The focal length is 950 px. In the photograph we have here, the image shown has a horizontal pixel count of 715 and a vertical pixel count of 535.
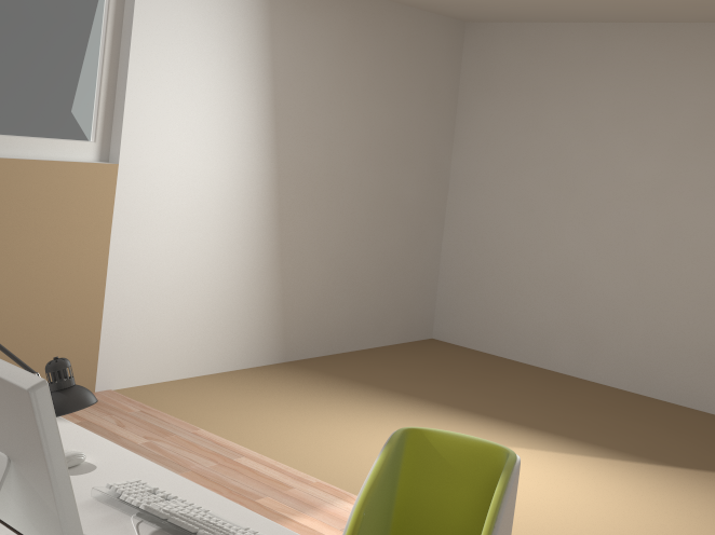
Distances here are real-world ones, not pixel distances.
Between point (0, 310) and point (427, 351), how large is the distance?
3.54m

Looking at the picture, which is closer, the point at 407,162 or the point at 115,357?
the point at 115,357

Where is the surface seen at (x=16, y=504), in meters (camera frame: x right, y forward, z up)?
(-0.65, 1.87, -0.45)

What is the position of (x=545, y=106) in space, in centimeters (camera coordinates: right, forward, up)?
(145, 724, 124)

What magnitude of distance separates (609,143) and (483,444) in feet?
15.5

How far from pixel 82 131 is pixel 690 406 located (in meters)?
4.40

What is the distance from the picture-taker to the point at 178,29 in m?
5.46

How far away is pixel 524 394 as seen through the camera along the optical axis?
21.5 feet

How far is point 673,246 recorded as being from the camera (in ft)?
21.9

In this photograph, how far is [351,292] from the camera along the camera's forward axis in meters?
7.12

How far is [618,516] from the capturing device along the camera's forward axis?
454 centimetres

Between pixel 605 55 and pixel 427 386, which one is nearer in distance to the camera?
pixel 427 386

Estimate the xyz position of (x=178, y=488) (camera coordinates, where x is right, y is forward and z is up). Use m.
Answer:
(-0.44, 2.42, -0.54)

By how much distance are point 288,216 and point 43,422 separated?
15.8ft

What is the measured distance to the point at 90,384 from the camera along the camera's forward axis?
5.46 metres

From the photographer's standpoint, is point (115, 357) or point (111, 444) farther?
point (115, 357)

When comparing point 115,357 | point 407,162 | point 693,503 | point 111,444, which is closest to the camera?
point 111,444

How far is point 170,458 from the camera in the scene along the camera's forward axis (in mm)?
4602

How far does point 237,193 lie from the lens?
19.8 feet

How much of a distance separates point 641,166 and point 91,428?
415 cm

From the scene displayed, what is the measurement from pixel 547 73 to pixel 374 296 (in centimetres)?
216

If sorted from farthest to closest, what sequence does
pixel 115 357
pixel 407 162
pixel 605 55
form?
pixel 407 162, pixel 605 55, pixel 115 357

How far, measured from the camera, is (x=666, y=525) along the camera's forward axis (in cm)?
450
